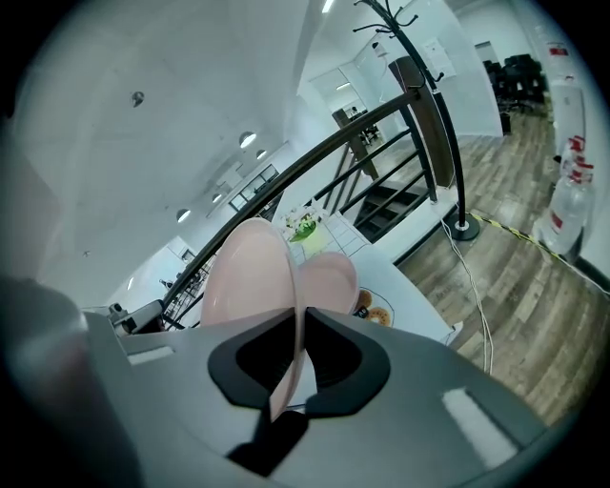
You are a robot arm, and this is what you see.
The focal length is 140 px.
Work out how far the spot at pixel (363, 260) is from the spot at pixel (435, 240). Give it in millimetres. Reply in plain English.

Somewhere around 1019 mm.

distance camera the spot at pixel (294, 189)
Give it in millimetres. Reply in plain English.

Estimated at 2172 mm.

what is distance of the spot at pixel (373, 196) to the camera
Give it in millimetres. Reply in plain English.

It's about 2179 mm away.

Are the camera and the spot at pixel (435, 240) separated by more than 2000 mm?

no

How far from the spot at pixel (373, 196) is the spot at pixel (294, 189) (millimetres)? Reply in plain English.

Roughly 1286 mm in a straight line.

